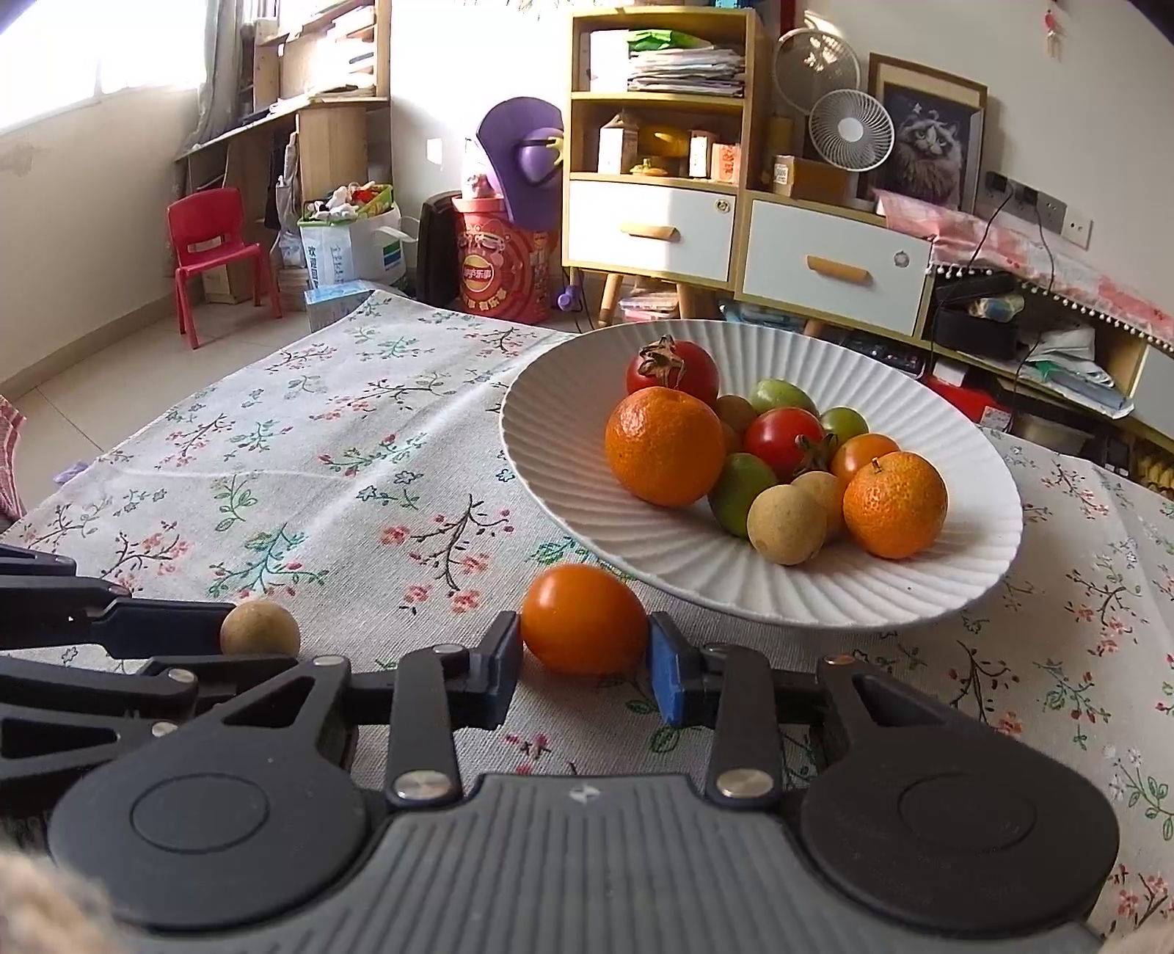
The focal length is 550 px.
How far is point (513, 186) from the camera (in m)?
1.102
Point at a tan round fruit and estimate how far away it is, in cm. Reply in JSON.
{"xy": [784, 521], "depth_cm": 15.8}
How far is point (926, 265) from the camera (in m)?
0.798
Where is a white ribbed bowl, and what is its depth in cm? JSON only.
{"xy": [556, 409], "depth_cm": 21.7}
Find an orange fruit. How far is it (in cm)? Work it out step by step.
Position in the image: (662, 439)
Endpoints: (609, 418), (719, 474)
Apparent span = sqrt((719 - 609)^2 + (474 - 418)^2) = 123 px
Real span ≈ 4.1 cm
Depth = focal length * real span / apparent span = 550 * 4.1 / 123 = 18.3 cm
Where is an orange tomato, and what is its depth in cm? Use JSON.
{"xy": [585, 624], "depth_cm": 13.0}
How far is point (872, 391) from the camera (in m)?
0.245
